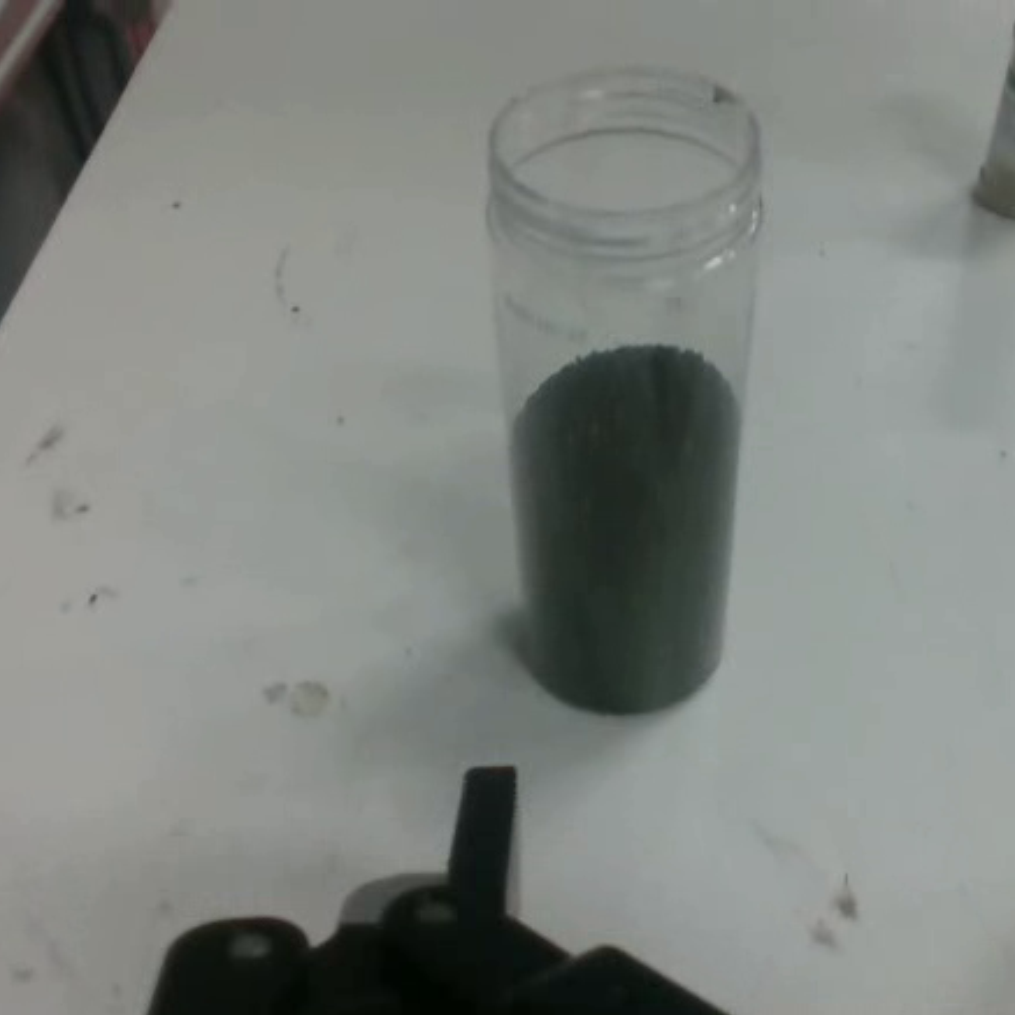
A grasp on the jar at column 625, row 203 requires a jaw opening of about 2.3 inches.
